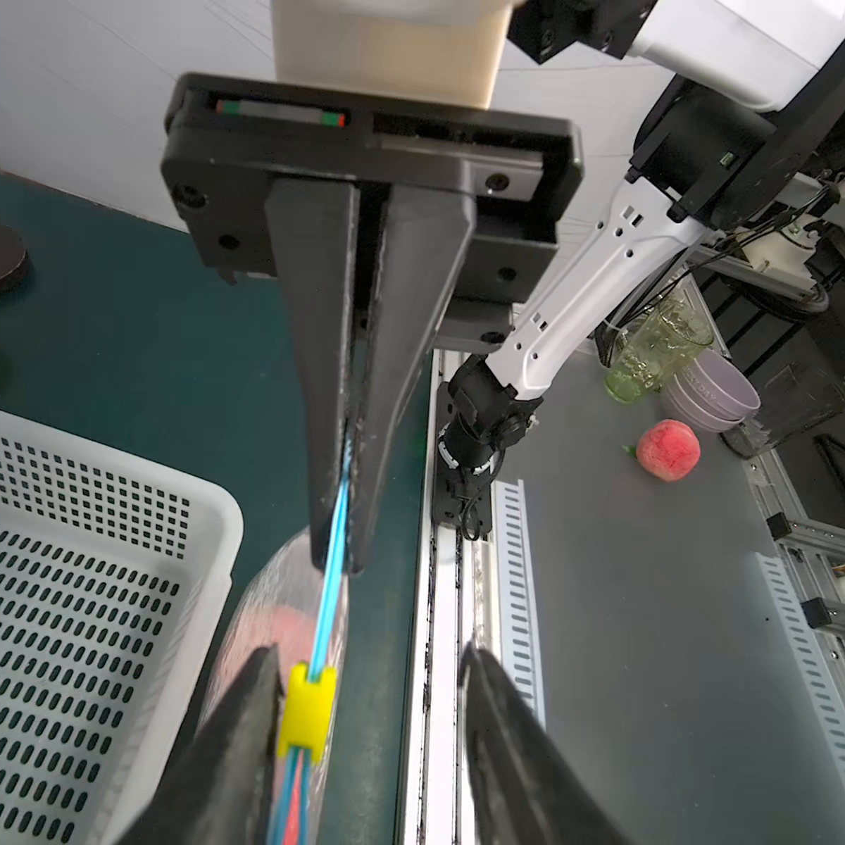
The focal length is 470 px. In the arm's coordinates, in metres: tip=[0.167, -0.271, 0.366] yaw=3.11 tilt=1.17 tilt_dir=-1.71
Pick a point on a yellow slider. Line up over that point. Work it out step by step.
Yellow slider: pixel (309, 705)
Where the gripper would land: (263, 784)
Gap right in the picture ≈ -0.014 m (measured parallel to the ground, though from here the point appears right of the landing spot)
Gap up in the picture ≈ -0.006 m (measured parallel to the ground, though from here the point appears above the landing spot)
Picture right, in the arm's axes = (cos(yaw), sin(yaw)) = (cos(3.11), sin(3.11)) = (-1.000, 0.032)
Picture up, in the arm's axes = (-sin(yaw), cos(yaw)) = (-0.032, -1.000)
Move = gap right × picture right + gap up × picture up = -0.014 × (-1.000, 0.032) + (-0.006) × (-0.032, -1.000) = (0.014, 0.006) m
New position = tip + move = (0.167, -0.271) + (0.014, 0.006) = (0.181, -0.265) m
Distance to move = √(0.014² + 0.006²) = 0.015 m
Lined up before the move (within 0.02 m)? 0.015 < 0.02, so yes
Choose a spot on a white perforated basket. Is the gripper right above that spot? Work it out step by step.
White perforated basket: pixel (189, 504)
Where the gripper would land: (263, 784)
Gap right in the picture ≈ -0.089 m
Gap up in the picture ≈ 0.165 m
Picture right, in the arm's axes = (cos(yaw), sin(yaw)) = (cos(3.11), sin(3.11)) = (-1.000, 0.032)
Picture up, in the arm's axes = (-sin(yaw), cos(yaw)) = (-0.032, -1.000)
Move = gap right × picture right + gap up × picture up = -0.089 × (-1.000, 0.032) + 0.165 × (-0.032, -1.000) = (0.084, -0.168) m
New position = tip + move = (0.167, -0.271) + (0.084, -0.168) = (0.251, -0.439) m
Distance to move = √(0.084² + (-0.168)²) = 0.188 m
Lined up (within 0.02 m)? 0.188 ≥ 0.02, so no
